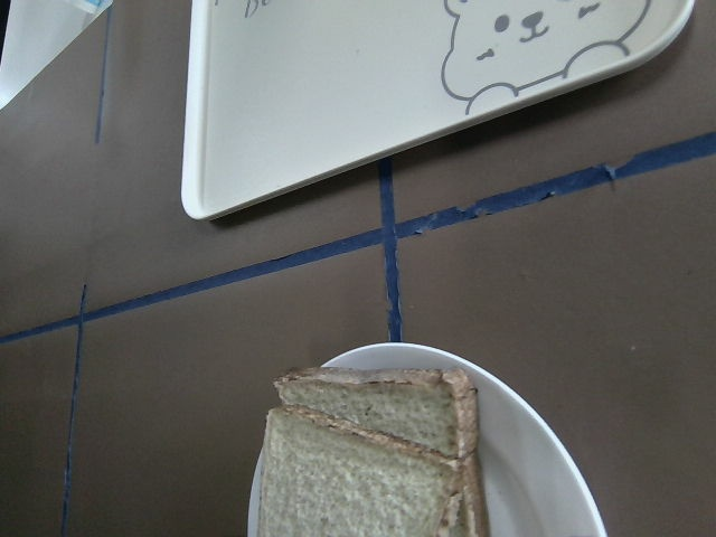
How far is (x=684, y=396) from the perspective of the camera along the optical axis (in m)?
0.215

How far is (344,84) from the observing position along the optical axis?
1.215ft

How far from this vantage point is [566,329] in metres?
0.249

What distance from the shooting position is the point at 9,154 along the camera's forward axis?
2.654 feet

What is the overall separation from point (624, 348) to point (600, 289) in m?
0.029

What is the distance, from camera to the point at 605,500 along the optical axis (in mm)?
226

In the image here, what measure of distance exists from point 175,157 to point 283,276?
207mm

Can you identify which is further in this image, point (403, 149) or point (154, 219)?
point (154, 219)

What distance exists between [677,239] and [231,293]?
0.304m

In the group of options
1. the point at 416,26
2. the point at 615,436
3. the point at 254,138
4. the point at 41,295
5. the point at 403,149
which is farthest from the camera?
the point at 41,295

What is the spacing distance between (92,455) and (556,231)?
0.471 meters

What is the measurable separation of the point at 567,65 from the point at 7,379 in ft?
2.357

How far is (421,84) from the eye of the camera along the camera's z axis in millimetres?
327

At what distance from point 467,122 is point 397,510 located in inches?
7.94

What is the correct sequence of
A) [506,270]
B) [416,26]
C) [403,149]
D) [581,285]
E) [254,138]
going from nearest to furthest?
[581,285] → [506,270] → [403,149] → [416,26] → [254,138]

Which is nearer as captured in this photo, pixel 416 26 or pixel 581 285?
pixel 581 285

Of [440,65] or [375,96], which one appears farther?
[375,96]

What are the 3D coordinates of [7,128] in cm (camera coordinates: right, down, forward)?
(-57.5, -22.7, 84.2)

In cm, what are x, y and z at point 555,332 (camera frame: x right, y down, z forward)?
(9.5, 3.2, 25.2)

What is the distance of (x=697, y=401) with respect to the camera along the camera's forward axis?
21.2cm

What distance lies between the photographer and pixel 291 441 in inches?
10.26

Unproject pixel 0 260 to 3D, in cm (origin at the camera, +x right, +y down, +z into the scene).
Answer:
(-51.8, -1.0, 74.4)

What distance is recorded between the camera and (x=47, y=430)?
0.562 m
